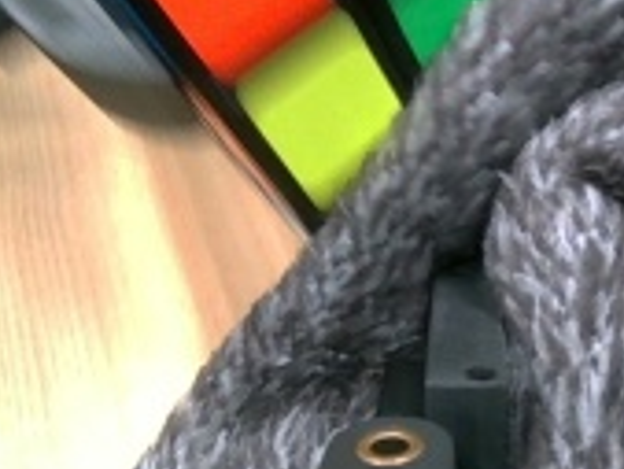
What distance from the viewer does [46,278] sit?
244mm

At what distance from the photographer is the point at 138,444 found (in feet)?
0.662

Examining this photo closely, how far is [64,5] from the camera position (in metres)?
0.086

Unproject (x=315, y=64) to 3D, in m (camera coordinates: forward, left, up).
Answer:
(0.125, -0.001, 0.026)

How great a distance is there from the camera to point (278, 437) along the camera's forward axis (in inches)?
3.58

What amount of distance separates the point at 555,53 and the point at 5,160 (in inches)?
9.34

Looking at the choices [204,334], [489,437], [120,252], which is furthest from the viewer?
[120,252]

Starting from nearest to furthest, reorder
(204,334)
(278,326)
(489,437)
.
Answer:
(489,437) < (278,326) < (204,334)

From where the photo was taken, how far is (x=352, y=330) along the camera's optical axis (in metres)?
0.088

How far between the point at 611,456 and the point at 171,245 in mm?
192

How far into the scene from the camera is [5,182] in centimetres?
27.6

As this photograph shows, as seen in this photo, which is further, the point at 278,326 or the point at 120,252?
the point at 120,252

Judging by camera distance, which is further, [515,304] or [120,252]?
[120,252]

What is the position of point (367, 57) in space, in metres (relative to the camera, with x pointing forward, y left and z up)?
(0.129, -0.009, 0.028)

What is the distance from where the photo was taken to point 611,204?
7.8cm

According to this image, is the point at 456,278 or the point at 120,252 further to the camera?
the point at 120,252

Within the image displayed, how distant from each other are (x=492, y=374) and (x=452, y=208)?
21 mm

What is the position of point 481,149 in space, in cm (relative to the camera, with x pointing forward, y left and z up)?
(8.3, -1.8, 0.9)

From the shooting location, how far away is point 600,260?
7.5cm

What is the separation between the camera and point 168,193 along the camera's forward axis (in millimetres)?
261

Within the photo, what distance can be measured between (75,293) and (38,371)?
0.083 feet

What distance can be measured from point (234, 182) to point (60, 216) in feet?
0.168

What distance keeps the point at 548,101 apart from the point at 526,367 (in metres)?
0.028
